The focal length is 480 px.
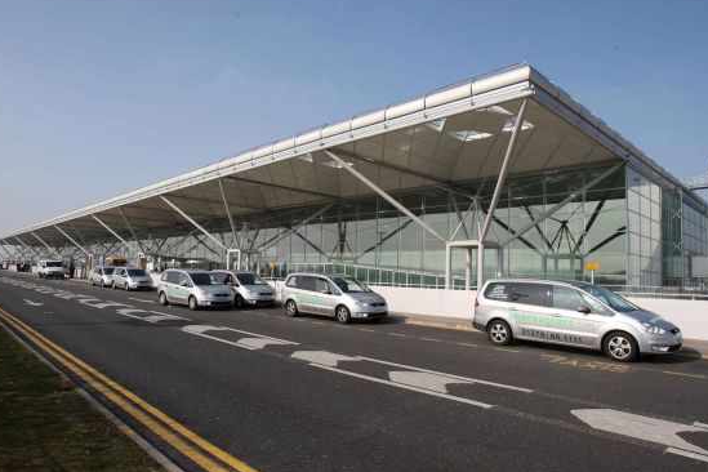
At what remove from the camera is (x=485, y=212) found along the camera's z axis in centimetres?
2978

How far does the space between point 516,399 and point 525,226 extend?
21.2 metres

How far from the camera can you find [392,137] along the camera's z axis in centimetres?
2313

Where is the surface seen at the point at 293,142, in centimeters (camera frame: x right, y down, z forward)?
(-330, -510, 2663)

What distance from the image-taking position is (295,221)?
141ft

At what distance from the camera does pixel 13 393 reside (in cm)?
609

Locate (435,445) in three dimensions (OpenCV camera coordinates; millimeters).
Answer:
(822, 2118, 4836)

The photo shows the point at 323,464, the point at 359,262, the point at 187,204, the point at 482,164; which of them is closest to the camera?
the point at 323,464

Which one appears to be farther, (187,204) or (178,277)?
(187,204)

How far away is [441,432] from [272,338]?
295 inches

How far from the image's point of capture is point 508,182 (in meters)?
28.9

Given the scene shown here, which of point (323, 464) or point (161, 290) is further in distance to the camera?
point (161, 290)

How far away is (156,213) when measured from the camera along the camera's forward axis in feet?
180

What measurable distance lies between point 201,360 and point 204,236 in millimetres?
49447

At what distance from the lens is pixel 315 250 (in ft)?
135

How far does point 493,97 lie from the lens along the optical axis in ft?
57.5

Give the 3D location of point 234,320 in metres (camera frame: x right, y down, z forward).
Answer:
(-4.00, 2.82, 16.17)

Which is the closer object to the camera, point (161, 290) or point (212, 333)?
point (212, 333)

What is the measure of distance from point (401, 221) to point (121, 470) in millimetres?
30946

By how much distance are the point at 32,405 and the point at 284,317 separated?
11976mm

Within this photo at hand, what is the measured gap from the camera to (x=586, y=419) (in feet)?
18.8

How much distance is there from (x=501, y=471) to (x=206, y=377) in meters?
5.10

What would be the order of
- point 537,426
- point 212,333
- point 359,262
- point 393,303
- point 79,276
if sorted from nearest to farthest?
1. point 537,426
2. point 212,333
3. point 393,303
4. point 359,262
5. point 79,276
